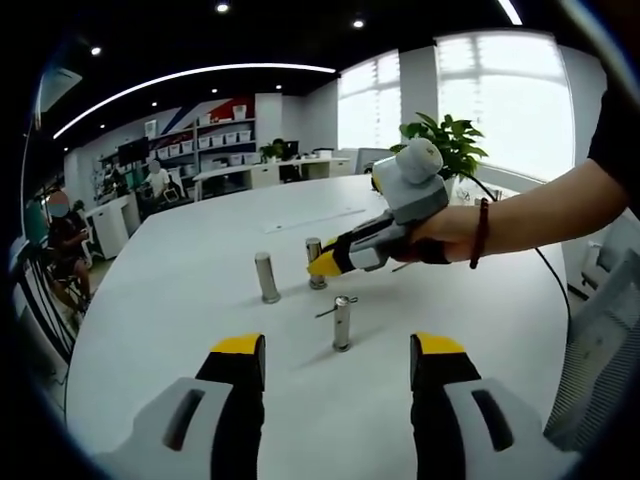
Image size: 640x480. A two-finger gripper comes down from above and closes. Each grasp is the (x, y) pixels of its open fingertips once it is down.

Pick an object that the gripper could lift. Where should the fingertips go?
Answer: [[313, 333], [367, 315]]

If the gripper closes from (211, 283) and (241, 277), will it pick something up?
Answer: No

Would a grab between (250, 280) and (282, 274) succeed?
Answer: Yes

